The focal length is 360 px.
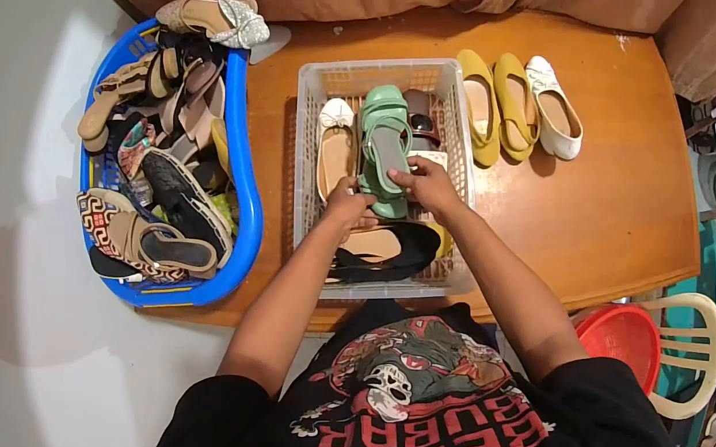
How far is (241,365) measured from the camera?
1.268ft

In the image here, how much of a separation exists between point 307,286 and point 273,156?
0.394m

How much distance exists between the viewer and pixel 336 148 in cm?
74.0

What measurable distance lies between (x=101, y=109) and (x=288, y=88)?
0.435 metres

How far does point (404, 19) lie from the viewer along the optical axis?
77.1 centimetres

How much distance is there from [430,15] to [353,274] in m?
0.654

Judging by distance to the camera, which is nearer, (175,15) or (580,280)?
(175,15)

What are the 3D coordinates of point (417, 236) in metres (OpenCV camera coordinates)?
(0.108, 0.025, 0.646)

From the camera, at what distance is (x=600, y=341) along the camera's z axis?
0.936 meters

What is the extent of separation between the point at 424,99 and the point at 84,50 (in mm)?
812

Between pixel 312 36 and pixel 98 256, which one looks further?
pixel 312 36

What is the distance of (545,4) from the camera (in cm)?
72.0

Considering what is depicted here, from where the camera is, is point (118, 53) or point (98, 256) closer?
point (98, 256)

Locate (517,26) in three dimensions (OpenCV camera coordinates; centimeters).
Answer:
(41.9, -50.3, 74.9)

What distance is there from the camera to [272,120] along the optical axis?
0.776m

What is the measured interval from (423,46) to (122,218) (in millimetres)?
750

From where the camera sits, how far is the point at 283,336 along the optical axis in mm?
436

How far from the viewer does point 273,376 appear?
1.322ft

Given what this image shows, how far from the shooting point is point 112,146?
56.6 centimetres

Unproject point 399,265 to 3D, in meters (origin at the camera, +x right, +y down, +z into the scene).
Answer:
(0.078, 0.080, 0.668)

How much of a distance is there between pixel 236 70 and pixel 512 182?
0.611 meters
